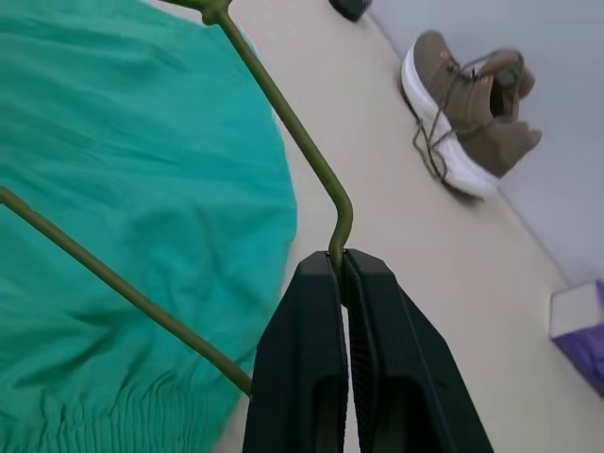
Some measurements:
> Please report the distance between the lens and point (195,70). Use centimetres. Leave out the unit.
29.1
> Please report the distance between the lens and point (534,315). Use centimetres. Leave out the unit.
46.8
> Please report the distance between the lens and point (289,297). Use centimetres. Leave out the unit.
8.0
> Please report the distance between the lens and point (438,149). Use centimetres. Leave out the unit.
48.5
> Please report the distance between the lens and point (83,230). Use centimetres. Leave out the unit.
17.5
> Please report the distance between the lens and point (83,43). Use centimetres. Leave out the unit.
23.7
